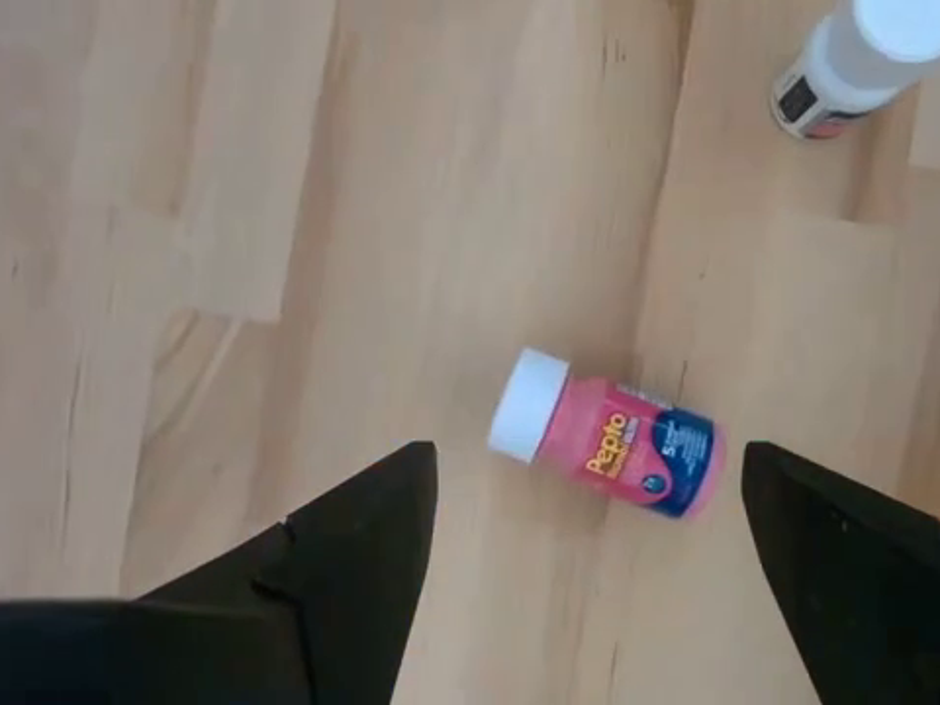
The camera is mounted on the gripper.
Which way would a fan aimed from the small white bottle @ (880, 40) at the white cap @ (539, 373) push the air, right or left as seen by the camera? left
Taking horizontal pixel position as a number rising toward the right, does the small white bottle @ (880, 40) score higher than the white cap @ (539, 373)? yes
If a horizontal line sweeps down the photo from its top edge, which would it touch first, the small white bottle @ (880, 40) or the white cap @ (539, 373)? the small white bottle
